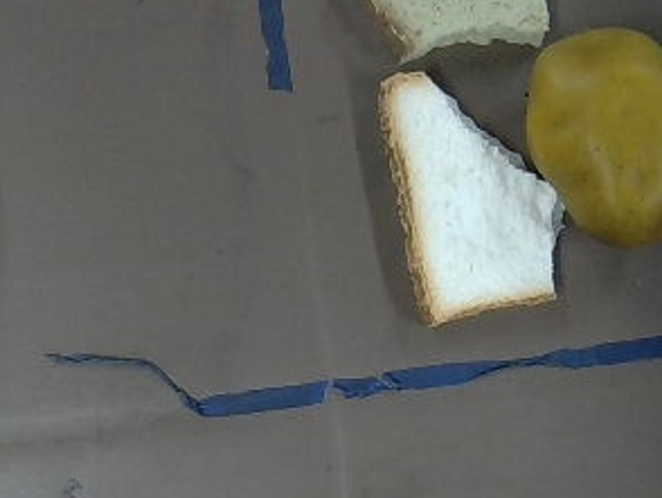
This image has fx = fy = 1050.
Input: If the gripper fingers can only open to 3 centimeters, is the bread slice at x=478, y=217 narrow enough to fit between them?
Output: no
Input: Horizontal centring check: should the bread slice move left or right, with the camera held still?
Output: left
